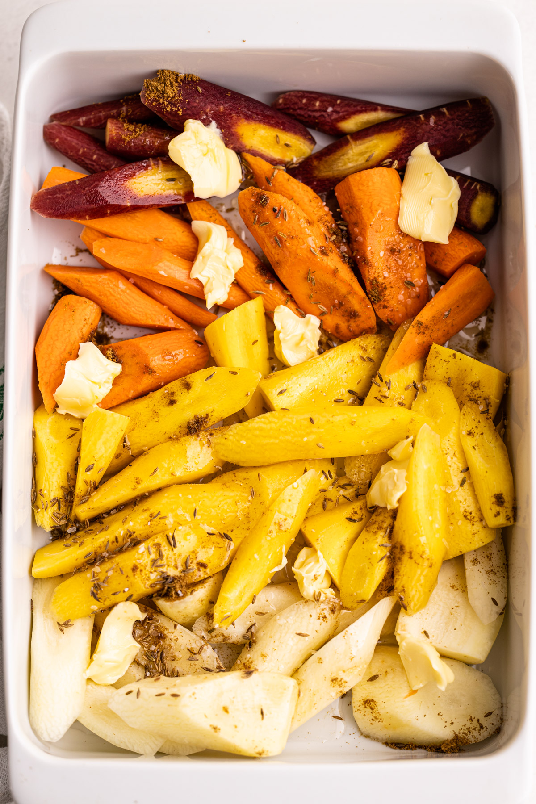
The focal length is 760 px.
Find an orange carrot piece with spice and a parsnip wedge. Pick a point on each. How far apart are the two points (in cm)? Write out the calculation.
Orange carrot piece with spice: at (383, 244), depth ≈ 32.9 cm
Parsnip wedge: at (215, 710), depth ≈ 29.7 cm
Difference across the image ≈ 20.2 cm
Depth difference = 32.9 - 29.7 = 3.2 cm
Distance = √(difference across the image² + depth difference²) = √(20.2² + 3.2²) = 20.5 cm
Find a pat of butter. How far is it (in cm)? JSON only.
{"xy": [428, 198], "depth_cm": 32.5}
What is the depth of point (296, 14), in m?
0.312
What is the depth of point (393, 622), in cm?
32.4
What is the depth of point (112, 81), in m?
0.331
